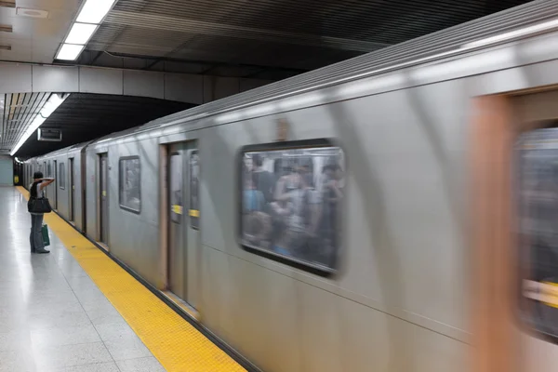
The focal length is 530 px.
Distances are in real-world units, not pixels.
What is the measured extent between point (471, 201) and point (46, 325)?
4.70 meters

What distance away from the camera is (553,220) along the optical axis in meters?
1.89

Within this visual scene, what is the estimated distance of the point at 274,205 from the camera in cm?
367

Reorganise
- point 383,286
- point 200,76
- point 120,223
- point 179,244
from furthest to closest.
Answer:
point 200,76 > point 120,223 > point 179,244 > point 383,286

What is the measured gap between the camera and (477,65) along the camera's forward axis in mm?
2092

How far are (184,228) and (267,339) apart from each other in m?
2.37

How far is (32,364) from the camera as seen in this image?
169 inches

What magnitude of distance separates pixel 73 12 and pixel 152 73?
198 inches

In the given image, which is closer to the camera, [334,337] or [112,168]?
[334,337]

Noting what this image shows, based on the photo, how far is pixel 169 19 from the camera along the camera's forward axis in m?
7.10

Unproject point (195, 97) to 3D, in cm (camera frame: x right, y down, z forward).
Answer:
(-182, -194, 1162)

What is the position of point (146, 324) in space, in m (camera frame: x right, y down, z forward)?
(-1.34, 1.40, 5.40)

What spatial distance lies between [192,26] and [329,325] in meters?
5.54

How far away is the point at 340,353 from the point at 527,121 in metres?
1.61

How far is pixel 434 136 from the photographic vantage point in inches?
90.0

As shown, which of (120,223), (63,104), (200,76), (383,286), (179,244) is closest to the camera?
(383,286)

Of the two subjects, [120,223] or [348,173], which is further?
[120,223]

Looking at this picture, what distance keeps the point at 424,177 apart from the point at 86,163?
10.6 m

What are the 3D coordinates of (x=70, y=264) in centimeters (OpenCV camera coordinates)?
(-341, 128, 871)

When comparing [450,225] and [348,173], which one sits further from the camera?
[348,173]

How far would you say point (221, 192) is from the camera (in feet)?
14.9

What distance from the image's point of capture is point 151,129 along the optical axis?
264 inches

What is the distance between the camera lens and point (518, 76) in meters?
1.92
